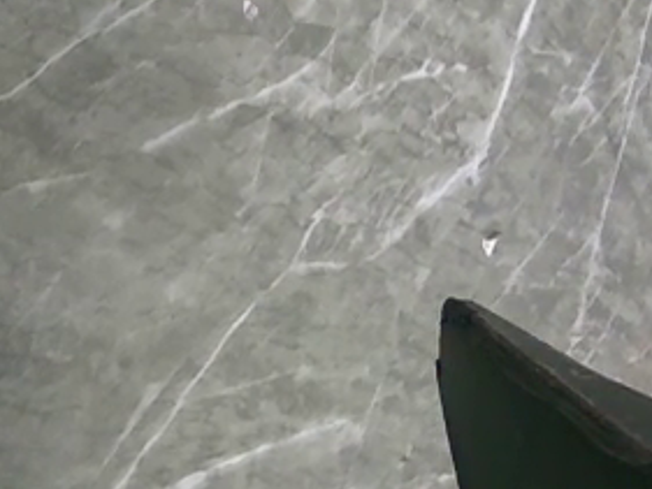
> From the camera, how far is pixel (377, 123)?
Around 37.8 cm
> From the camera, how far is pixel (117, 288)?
Around 30.6 cm
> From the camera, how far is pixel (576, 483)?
Around 9.8 cm
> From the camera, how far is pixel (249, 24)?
Around 32.6 cm
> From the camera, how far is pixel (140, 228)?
Around 30.9 cm
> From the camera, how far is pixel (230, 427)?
Around 35.1 cm
